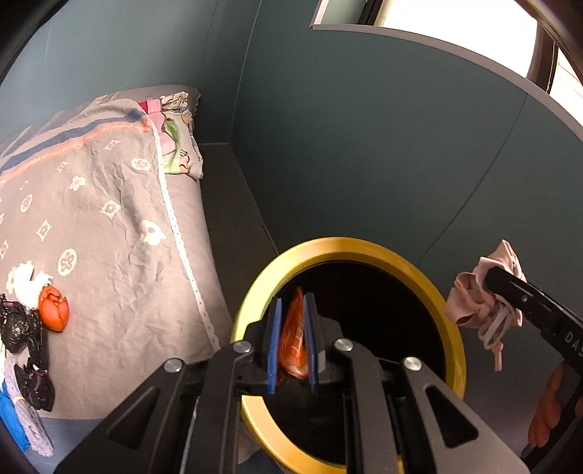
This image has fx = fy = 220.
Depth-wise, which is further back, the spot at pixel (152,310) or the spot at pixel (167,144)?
the spot at pixel (167,144)
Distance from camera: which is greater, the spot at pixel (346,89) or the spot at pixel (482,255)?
the spot at pixel (346,89)
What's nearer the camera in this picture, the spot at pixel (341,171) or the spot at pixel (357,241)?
the spot at pixel (357,241)
